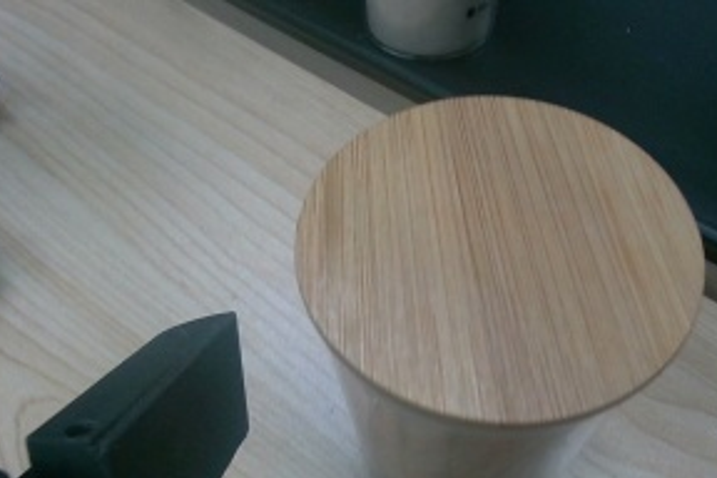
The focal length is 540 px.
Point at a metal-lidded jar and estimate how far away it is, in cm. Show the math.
Position in the image: (429, 26)
Opposite edges: (369, 29), (489, 29)
Span in the image = 489 - 369 = 120 px
Real span ≈ 5.1 cm
Distance from the camera = focal length · real span / span in the image = 540 · 5.1 / 120 = 22.9 cm
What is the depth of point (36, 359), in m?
0.141
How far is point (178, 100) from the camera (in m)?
0.199
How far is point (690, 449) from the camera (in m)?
0.125
